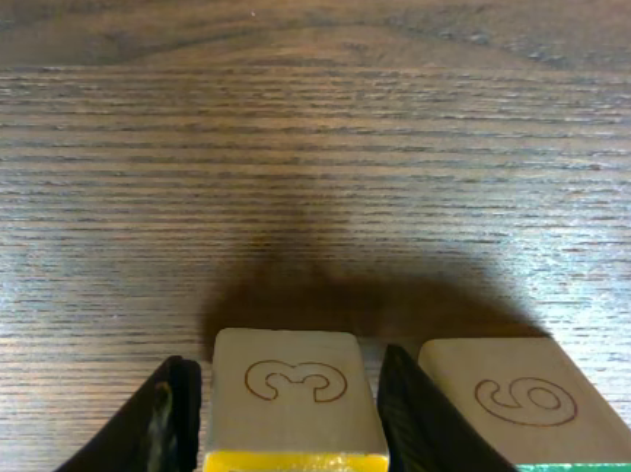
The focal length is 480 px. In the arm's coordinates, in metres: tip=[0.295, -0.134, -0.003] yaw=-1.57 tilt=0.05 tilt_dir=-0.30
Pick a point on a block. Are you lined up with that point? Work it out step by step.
Block: at (295, 424)
Spot straight below the gripper: (266, 381)
Error right in the picture ≈ 0.005 m
Error up in the picture ≈ 0.004 m
Picture right, in the arm's axes = (cos(yaw), sin(yaw)) = (cos(-1.57), sin(-1.57)) = (0.001, -1.000)
Picture up, in the arm's axes = (-sin(yaw), cos(yaw)) = (1.000, 0.001)
Move = error right × picture right + error up × picture up = 0.005 × (0.001, -1.000) + 0.004 × (1.000, 0.001) = (0.004, -0.005) m
New position = tip + move = (0.295, -0.134) + (0.004, -0.005) = (0.299, -0.139) m
Length of the move = √(0.004² + (-0.005)²) = 0.006 m
Lined up (within 0.02 m)? 0.006 < 0.02, so yes
